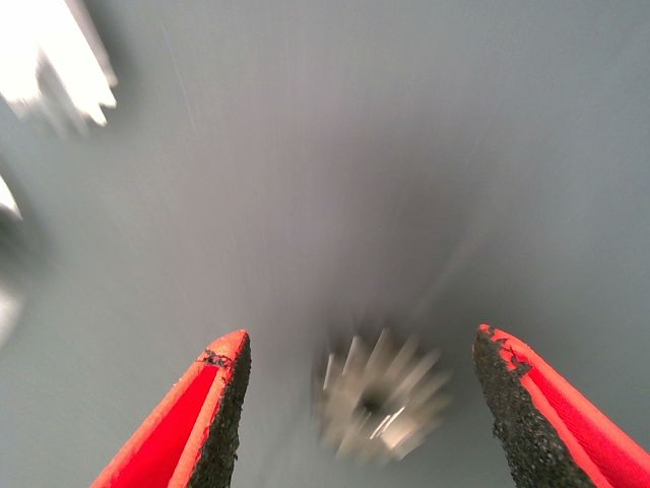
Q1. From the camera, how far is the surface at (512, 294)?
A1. 20 cm

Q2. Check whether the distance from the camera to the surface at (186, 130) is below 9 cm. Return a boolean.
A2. False

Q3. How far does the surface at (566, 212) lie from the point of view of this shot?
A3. 20 cm

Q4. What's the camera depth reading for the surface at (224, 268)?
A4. 18 cm

